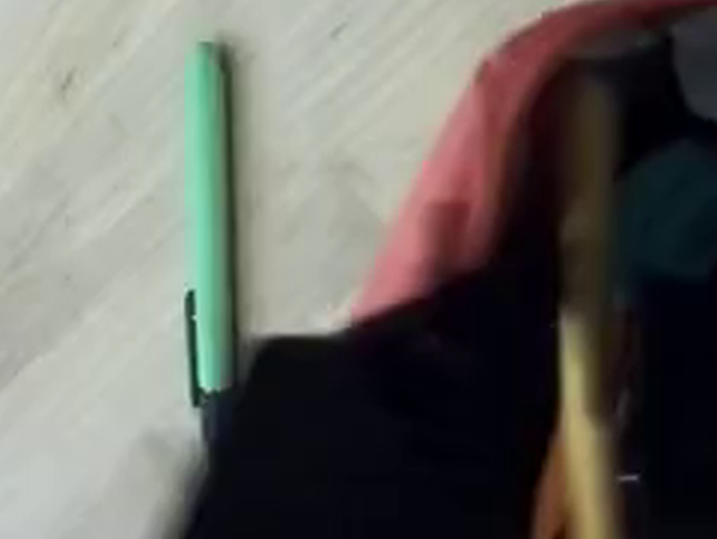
| camera range to the spot at pixel x=31, y=93 | 14.1 inches |
| the spot at pixel x=257, y=221 z-depth | 12.9 inches |
| depth to the spot at pixel x=284, y=233 | 12.7 inches |
| the spot at pixel x=233, y=129 depth (from camera) | 12.4 inches |
| camera depth of the spot at pixel x=81, y=206 | 14.6 inches |
| d_depth(the spot at pixel x=171, y=394, the spot at pixel x=361, y=212) | 3.7 inches |
